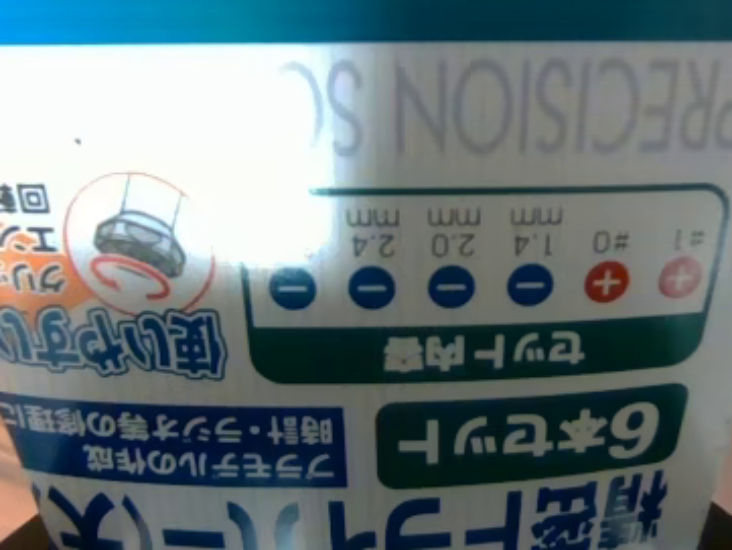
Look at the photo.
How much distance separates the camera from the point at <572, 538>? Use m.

0.06 m, roughly.

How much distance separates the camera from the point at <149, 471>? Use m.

0.06 m, roughly.

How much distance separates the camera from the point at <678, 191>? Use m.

0.05 m, roughly.

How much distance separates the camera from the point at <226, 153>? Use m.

0.05 m, roughly.

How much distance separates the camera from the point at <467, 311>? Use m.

0.05 m, roughly.

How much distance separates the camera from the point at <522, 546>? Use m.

0.06 m, roughly.

